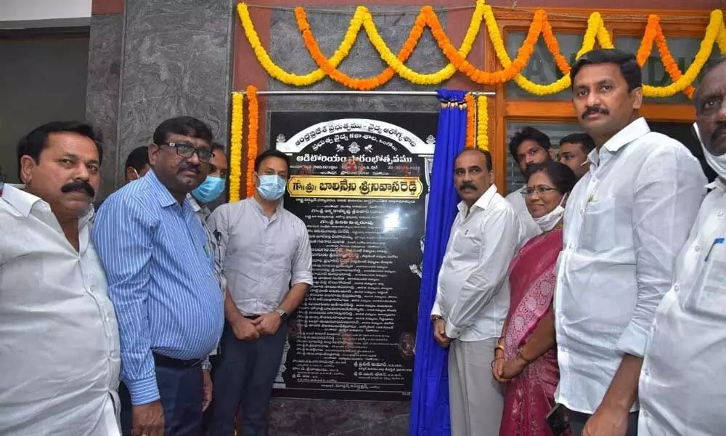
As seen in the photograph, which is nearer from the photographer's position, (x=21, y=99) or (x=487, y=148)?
(x=487, y=148)

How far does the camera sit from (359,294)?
3.45 meters

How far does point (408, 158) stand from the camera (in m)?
3.52

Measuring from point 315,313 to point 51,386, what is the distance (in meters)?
2.13

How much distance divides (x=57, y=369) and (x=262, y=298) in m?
1.57

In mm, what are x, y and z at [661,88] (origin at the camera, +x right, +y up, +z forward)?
(2159, 936, 3480)

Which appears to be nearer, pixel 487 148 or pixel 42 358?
pixel 42 358

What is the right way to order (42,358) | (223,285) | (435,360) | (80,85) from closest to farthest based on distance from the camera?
(42,358)
(223,285)
(435,360)
(80,85)

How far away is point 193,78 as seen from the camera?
3588mm

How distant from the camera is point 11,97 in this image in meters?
4.59

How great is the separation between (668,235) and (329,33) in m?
3.03

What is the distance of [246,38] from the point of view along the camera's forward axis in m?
3.71

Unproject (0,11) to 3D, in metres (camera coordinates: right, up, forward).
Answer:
(-3.17, 1.80, 4.21)

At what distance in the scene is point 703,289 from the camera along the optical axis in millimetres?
1092

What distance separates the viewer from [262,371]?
2.91 metres

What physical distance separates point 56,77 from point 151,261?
12.2 ft

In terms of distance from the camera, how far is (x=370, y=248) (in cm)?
349

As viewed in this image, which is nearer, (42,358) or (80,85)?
(42,358)

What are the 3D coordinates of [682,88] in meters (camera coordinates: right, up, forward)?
(2.32, 0.94, 3.49)

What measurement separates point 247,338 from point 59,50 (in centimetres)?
354

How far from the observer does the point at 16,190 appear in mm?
1404

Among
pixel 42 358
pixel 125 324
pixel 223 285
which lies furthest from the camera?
pixel 223 285

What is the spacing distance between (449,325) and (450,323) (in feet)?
0.07
